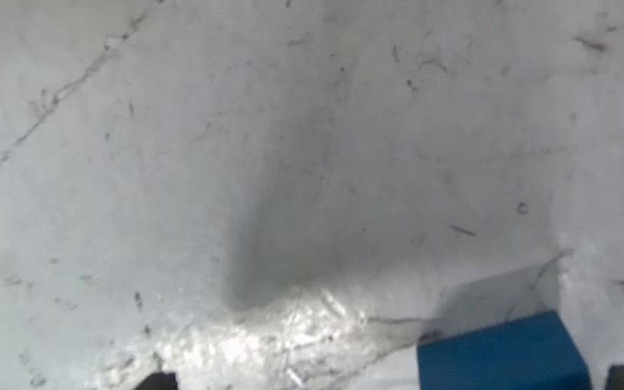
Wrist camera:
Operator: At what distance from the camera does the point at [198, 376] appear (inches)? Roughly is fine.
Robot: 5
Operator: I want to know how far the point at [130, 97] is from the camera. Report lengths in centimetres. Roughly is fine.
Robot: 11
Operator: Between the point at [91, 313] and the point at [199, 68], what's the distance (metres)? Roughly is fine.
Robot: 0.06
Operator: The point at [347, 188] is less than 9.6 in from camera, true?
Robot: yes
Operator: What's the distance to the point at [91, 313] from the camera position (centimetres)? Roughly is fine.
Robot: 13
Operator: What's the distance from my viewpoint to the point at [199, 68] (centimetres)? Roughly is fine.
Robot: 11
